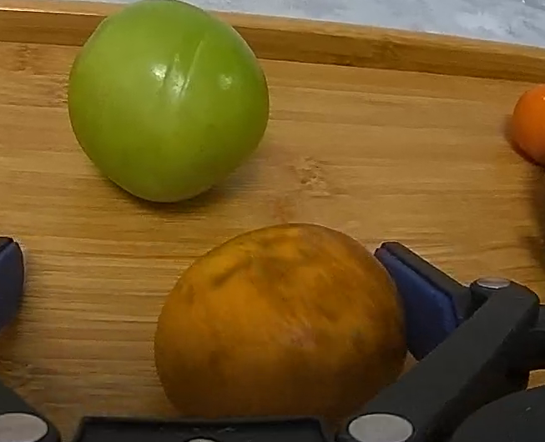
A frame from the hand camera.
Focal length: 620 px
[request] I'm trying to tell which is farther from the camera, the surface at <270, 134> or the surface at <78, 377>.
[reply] the surface at <270, 134>
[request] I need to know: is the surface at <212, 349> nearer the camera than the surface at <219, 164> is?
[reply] yes
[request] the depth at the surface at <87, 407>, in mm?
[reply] 145 mm
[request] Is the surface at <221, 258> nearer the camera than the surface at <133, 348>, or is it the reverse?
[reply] the surface at <221, 258>
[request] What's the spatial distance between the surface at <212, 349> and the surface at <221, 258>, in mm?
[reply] 19 mm
